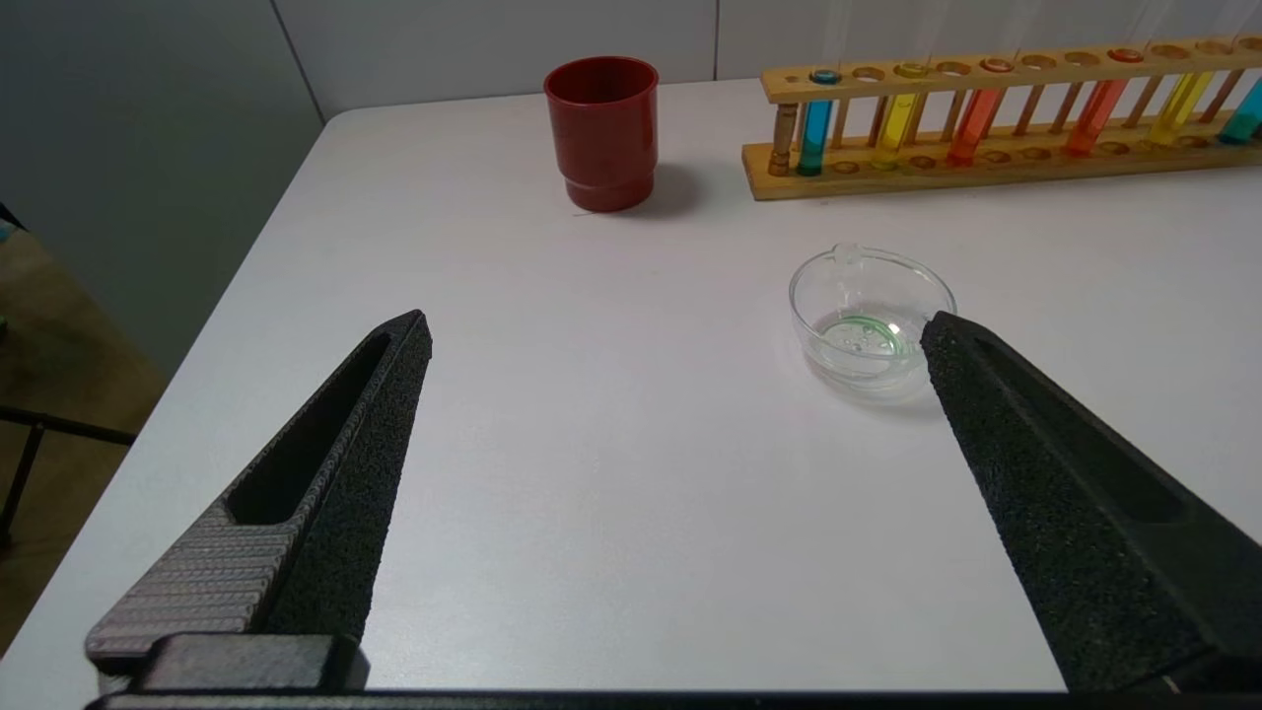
How wide must the gripper open to fit around the dark red cup at (600,132) in meters? Number only.
Answer:
0.076
Along its longest axis, how long is the dark red cup at (600,132) in meters? Number only.
Answer:
0.116
